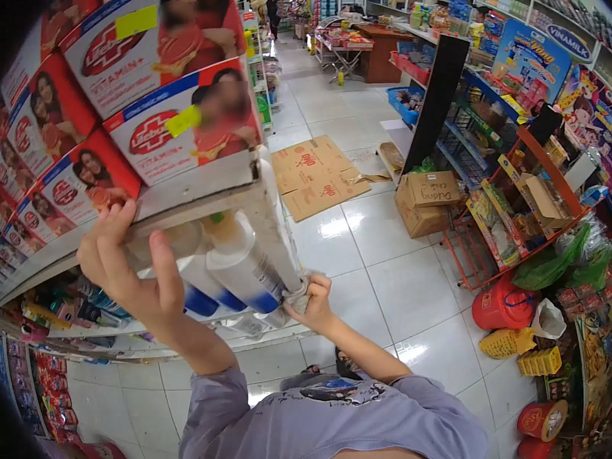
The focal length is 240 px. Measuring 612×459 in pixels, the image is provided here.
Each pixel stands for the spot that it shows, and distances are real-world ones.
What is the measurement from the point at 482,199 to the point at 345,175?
3.289 feet

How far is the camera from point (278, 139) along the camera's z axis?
2.00 metres

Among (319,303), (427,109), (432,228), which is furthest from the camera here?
(432,228)

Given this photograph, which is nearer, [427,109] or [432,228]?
[427,109]

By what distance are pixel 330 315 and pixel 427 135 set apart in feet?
4.04

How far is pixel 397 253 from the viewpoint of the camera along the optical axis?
138.6cm

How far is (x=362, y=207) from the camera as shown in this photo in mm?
1601

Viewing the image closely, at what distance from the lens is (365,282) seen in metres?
1.33

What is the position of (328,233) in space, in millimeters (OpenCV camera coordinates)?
(148, 25, 1523)

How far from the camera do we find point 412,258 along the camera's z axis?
1.38 metres

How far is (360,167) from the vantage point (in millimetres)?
1739

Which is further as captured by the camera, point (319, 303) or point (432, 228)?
point (432, 228)

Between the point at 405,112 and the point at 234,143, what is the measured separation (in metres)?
1.33

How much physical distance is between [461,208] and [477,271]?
0.45 metres

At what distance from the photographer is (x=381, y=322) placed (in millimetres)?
1195

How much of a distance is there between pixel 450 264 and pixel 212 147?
5.092 ft

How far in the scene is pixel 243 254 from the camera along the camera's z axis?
24.0 centimetres

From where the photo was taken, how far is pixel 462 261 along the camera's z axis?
4.228ft

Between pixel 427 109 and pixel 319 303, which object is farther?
pixel 427 109

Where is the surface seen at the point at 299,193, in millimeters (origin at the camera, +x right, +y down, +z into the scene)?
(-48, -256, 1667)

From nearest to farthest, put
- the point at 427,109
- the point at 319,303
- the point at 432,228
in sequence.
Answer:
the point at 319,303
the point at 427,109
the point at 432,228

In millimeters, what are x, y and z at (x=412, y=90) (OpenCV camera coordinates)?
(709, -975, 1290)

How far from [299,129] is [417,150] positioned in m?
1.18
